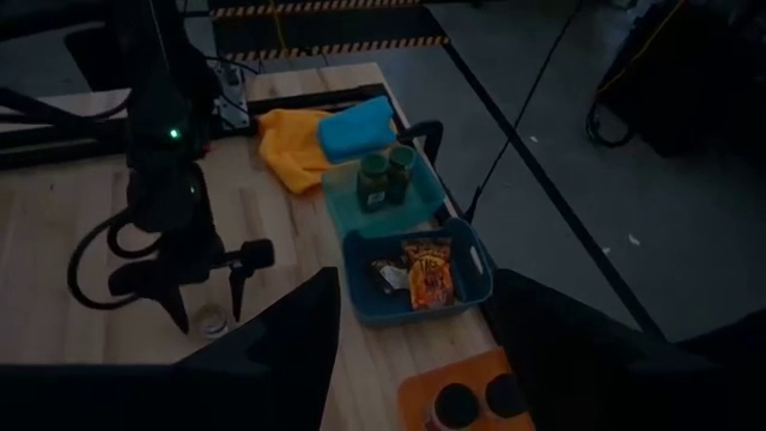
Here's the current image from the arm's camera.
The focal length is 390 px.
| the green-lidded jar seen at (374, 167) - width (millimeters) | 49 |
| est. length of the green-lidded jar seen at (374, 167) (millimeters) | 98 |
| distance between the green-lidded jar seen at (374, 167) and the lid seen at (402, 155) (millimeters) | 52 |
